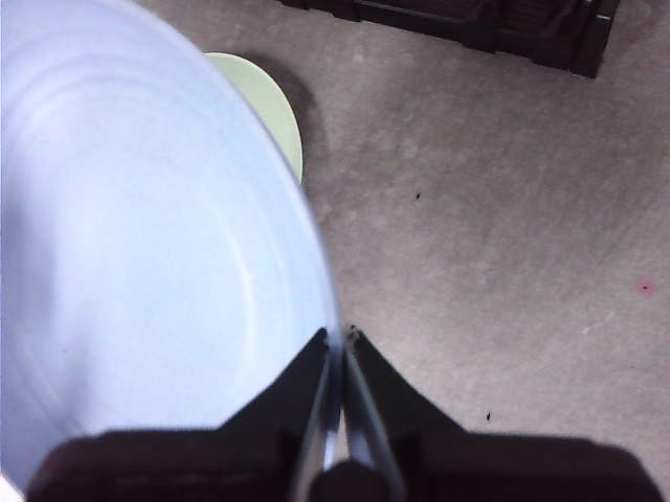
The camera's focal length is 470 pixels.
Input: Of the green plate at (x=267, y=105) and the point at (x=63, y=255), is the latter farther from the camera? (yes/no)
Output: No
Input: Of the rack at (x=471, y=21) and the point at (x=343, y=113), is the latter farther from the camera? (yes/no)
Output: Yes
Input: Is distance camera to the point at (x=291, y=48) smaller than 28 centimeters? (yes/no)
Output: No
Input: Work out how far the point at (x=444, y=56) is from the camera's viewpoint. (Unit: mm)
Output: 353 millimeters, roughly.
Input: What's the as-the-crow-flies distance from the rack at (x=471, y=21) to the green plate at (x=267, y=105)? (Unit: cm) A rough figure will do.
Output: Roughly 17 centimeters.
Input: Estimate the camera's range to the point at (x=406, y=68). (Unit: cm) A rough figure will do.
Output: 36 centimeters, roughly.
